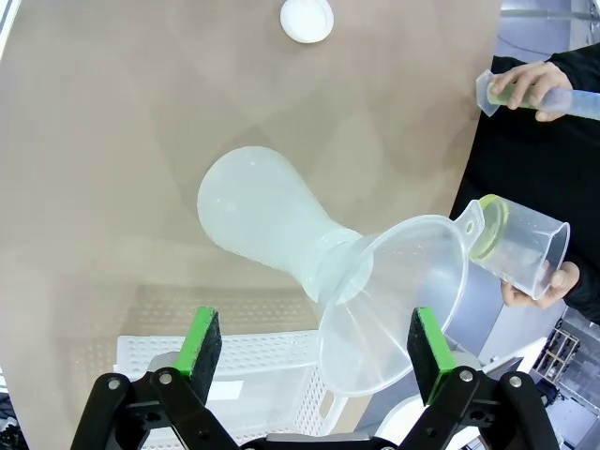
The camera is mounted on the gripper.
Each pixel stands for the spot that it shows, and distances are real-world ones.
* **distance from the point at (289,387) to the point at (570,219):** 0.530 meters
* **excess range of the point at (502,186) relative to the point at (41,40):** 0.336 meters
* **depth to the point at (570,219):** 0.441 meters
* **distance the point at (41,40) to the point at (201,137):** 0.178 meters
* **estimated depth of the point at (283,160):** 0.325 meters
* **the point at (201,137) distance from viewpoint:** 0.291 meters
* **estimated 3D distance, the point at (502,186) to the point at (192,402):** 0.602 meters
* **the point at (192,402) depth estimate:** 0.081 meters
